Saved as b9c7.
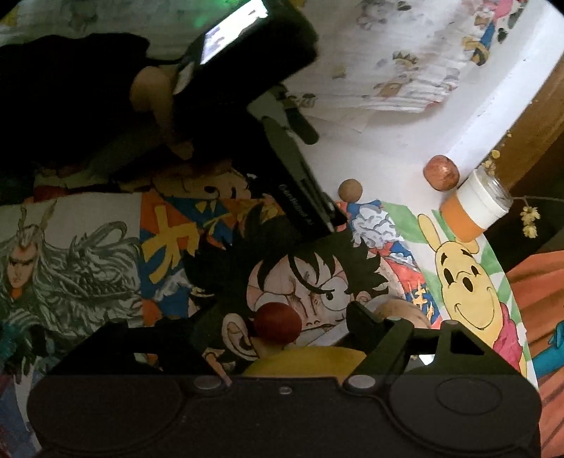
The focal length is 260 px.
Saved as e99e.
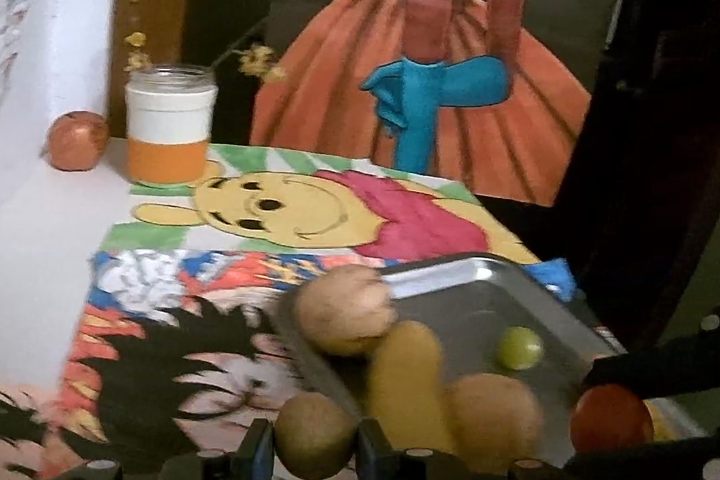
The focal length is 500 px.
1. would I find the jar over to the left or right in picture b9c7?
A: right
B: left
A
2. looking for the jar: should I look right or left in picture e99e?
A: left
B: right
A
